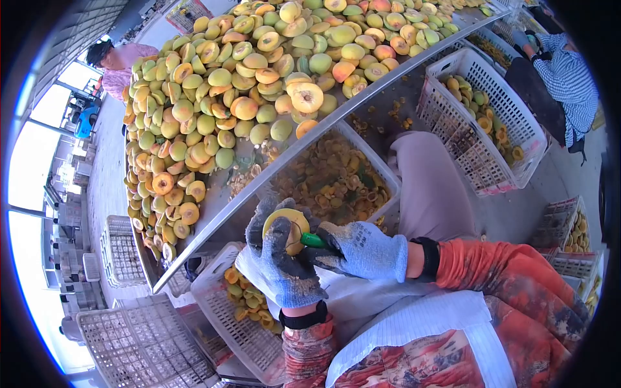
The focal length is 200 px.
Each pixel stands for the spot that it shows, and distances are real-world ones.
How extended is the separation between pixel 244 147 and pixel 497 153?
77.4cm

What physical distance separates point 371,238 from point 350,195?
0.377m

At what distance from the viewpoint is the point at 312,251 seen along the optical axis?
0.818 ft

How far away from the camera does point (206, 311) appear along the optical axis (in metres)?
0.662

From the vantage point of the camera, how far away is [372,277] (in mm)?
227

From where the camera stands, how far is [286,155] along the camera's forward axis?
0.415 metres

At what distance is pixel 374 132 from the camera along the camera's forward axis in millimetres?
827

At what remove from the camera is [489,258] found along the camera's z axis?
0.170 meters

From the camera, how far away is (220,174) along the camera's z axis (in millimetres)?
523

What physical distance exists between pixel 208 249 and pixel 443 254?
720mm

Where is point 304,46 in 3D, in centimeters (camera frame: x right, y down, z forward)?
(-2.3, -40.7, 41.5)

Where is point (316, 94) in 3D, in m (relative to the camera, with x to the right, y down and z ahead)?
(0.009, -0.232, 0.398)

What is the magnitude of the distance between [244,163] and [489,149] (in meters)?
0.766

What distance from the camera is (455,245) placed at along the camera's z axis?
0.208 m

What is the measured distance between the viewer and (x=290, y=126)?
46.7cm

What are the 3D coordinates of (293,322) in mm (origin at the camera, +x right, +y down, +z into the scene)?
(-26, 168, 233)
